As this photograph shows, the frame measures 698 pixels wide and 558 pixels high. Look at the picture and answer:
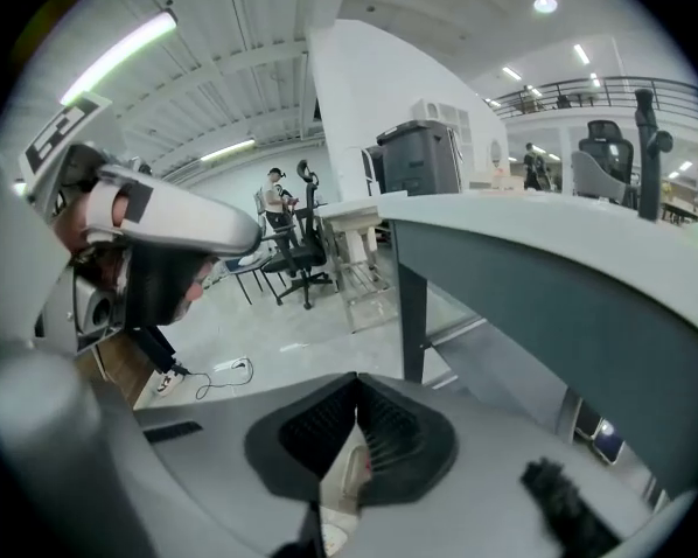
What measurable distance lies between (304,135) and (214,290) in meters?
3.645

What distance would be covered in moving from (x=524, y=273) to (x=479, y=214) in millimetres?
54

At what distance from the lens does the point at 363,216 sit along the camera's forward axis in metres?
0.897

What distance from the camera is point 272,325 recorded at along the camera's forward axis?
138.4cm

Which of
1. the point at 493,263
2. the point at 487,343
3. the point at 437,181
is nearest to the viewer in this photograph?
the point at 493,263

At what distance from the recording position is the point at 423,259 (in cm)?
22.2

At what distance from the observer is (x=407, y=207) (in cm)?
20.5

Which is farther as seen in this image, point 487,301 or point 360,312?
point 360,312

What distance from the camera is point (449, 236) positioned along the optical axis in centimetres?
15.8

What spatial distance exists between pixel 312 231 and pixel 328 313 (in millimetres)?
695

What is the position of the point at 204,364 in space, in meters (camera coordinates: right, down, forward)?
(-1.109, 0.634, 1.053)

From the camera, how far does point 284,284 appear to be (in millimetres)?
2068

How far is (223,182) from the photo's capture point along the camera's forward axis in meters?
3.525

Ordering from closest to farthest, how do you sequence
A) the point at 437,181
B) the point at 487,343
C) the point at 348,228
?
1. the point at 487,343
2. the point at 348,228
3. the point at 437,181

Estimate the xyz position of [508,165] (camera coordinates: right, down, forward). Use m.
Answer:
(3.264, -2.449, 2.489)

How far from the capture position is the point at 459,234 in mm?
144

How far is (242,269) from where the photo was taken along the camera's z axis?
1.644 metres

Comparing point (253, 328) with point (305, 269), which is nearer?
point (253, 328)

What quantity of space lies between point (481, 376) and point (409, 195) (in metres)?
1.326

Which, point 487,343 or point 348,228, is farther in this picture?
point 348,228

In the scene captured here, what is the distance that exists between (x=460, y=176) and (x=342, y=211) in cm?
113.7

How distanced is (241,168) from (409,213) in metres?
4.978

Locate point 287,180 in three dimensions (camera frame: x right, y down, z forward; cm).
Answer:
(-149.4, -238.0, 387.4)
